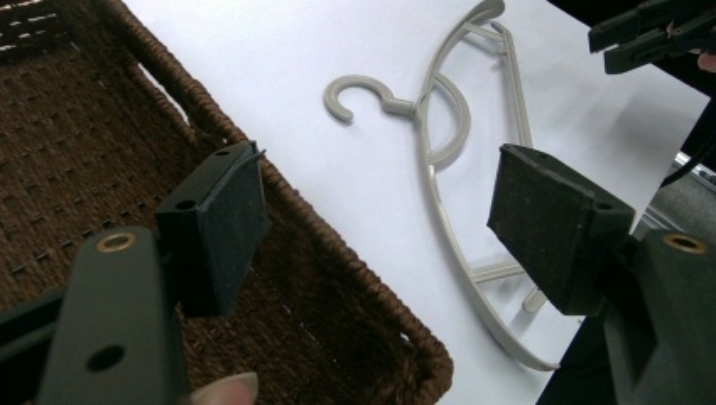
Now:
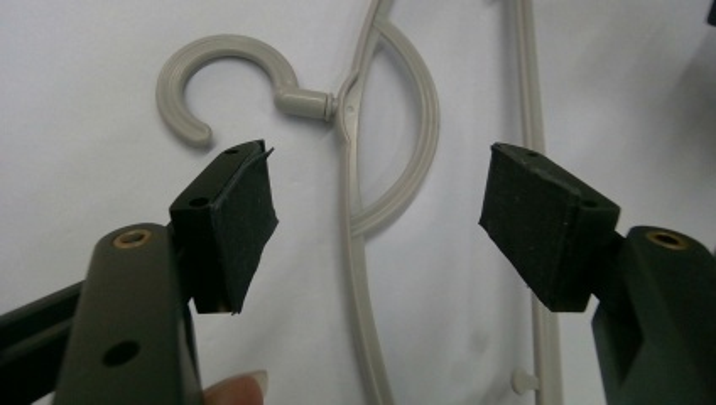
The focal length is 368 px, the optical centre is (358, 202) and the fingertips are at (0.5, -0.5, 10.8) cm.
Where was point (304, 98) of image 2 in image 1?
[400, 102]
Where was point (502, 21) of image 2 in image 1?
[502, 79]
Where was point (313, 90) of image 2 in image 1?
[403, 99]
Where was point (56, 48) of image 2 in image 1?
[276, 76]
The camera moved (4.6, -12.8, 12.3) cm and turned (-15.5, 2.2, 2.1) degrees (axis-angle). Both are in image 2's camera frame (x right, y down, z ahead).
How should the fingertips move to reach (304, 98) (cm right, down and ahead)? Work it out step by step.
Match in image 1: (400, 102)
Lens distortion: small
Without the rotation = (400, 102) rotated by (15.5, -2.2, -2.1) degrees = (384, -17)
Parallax in y = -17 - 98 = -115 px
Pixels from centre = -17 - 202 = -219 px
Depth = (focal length × move down - pixels from centre × move ahead) / parallax = (368 × (-12.8) - (-219) × 12.3) / (-115) = (-4710.4 - (-2693.7)) / (-115) = -2016.7 / (-115) = 17.5 cm
Right of the camera = (x - centre x) × depth / focal length = (304 - 358) × 17.5 / 368 = -2.6 cm
Down from the camera = (y - centre y) × depth / focal length = (98 - 202) × 17.5 / 368 = -4.9 cm
Offset = (right, down, depth) - fingertips = (-2.6, -4.9, 17.5) - (0.5, -0.5, 10.8) = (-3.1, -4.4, 6.7) cm
Would closing now pinch that exact spot? no
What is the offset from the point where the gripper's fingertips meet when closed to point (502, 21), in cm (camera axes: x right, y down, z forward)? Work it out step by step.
Match in image 1: (502, 79)
Lens distortion: small
Without the rotation = (502, 79) rotated by (15.5, -2.2, -2.1) degrees = (498, -49)
Parallax in y = -49 - 21 = -70 px
Pixels from centre = -49 - 202 = -251 px
Depth = (focal length × move down - pixels from centre × move ahead) / parallax = (368 × (-12.8) - (-251) × 12.3) / (-70) = (-4710.4 - (-3087.3)) / (-70) = -1623.1 / (-70) = 23.2 cm
Right of the camera ≈ 9.1 cm
Down from the camera ≈ -11.5 cm
Offset = (right, down, depth) - fingertips = (9.1, -11.5, 23.2) - (0.5, -0.5, 10.8) = (8.6, -11.0, 12.4) cm
Would closing now pinch that exact spot? no
